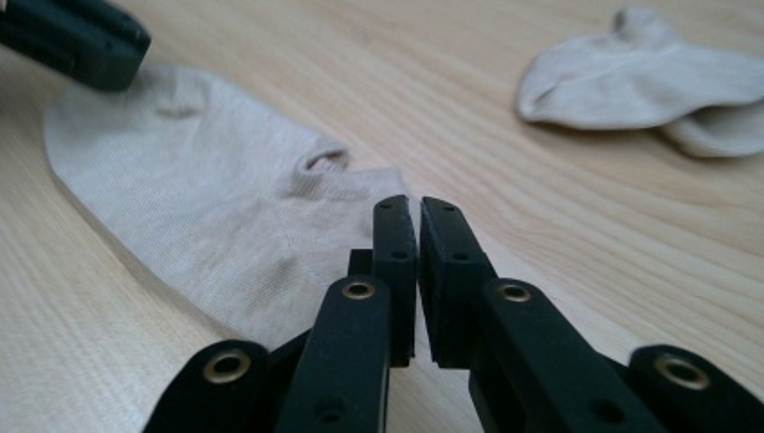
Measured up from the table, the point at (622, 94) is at 1.6 centimetres.
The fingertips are 2.8 centimetres off the table.
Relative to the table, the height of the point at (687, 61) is 1.6 centimetres.
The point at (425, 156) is 0.0 centimetres above the table.
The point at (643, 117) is 1.6 centimetres above the table.
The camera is 12.4 centimetres above the table.
